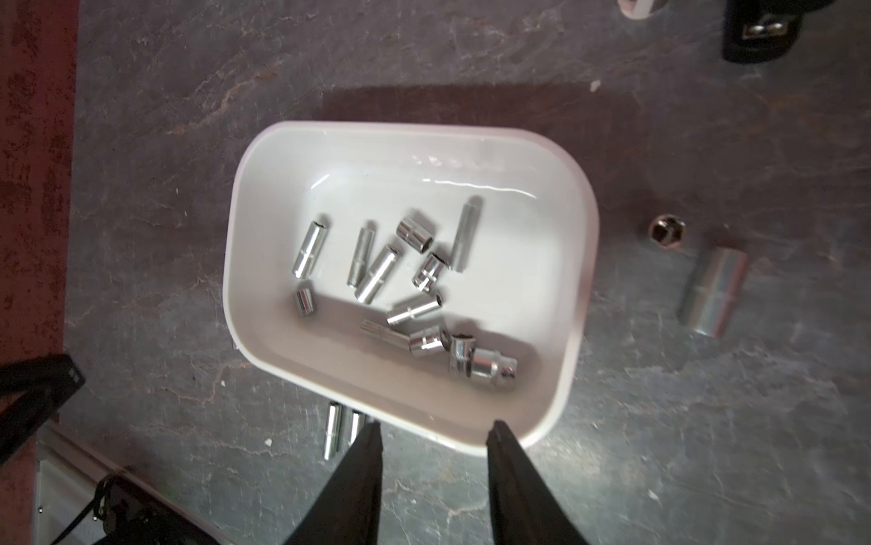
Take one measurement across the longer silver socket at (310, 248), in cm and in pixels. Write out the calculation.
True size ≈ 5.1 cm
Endpoints: (297, 278), (321, 224)
Size in pixels = sqrt((321 - 297)^2 + (278 - 224)^2) = 59 px
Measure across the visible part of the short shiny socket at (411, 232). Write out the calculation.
True size ≈ 3.0 cm
Endpoints: (400, 223), (429, 246)
Size in pixels = sqrt((429 - 400)^2 + (246 - 223)^2) = 37 px
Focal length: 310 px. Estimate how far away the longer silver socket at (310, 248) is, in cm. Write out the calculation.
Depth = focal length * true size / size in pixels = 310 * 5.1 / 59 = 26.8 cm
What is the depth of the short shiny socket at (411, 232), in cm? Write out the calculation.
Depth = focal length * true size / size in pixels = 310 * 3.0 / 37 = 25.1 cm
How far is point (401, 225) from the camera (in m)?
0.241
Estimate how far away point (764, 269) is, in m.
0.173
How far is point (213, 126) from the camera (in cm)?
33.8
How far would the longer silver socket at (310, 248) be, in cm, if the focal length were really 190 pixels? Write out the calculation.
Depth = focal length * true size / size in pixels = 190 * 5.1 / 59 = 16.4 cm
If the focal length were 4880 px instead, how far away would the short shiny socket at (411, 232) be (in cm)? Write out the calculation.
Depth = focal length * true size / size in pixels = 4880 * 3.0 / 37 = 395.7 cm
